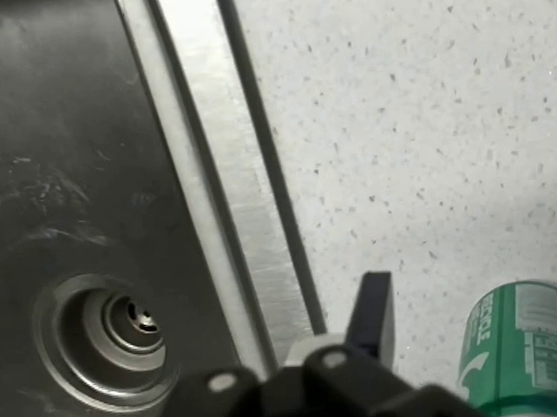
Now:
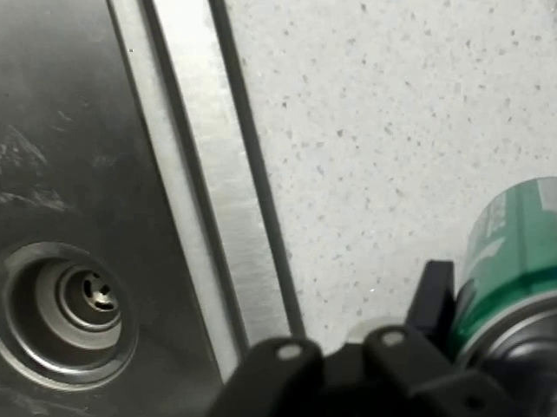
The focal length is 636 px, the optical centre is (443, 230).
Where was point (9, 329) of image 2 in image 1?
[59, 354]
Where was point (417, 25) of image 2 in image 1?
[448, 94]
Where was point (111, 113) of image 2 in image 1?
[147, 153]
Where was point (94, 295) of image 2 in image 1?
[138, 317]
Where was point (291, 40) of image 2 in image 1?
[322, 109]
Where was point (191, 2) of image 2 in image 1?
[221, 74]
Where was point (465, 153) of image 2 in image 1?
[497, 217]
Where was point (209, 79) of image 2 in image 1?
[242, 148]
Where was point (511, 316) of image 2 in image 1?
out of view
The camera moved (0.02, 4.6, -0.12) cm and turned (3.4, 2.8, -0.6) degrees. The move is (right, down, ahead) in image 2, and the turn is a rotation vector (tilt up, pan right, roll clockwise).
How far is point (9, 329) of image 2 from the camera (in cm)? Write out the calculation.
Match in image 1: (59, 354)
Lens distortion: small
Without the rotation = (59, 354) rotated by (-3.4, -2.8, 0.6) degrees = (8, 394)
Parallax in y = 394 − 329 = 65 px
Pixels from centre = 394 − 230 = 164 px
Depth = (focal length × move down − pixels from centre × move ahead) / parallax = (636 × 4.6 − 164 × (-0.12)) / 65 = (2925.6 − (-19.68)) / 65 = 2945.28 / 65 = 45.3 cm
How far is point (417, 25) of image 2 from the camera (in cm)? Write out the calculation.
Match in image 1: (448, 94)
Lens distortion: small
Without the rotation = (448, 94) rotated by (-3.4, -2.8, 0.6) degrees = (418, 133)
Parallax in y = 133 − 25 = 108 px
Pixels from centre = 133 − 230 = -97 px
Depth = (focal length × move down − pixels from centre × move ahead) / parallax = (636 × 4.6 − (-97) × (-0.12)) / 108 = (2925.6 − 11.64) / 108 = 2913.96 / 108 = 27.0 cm
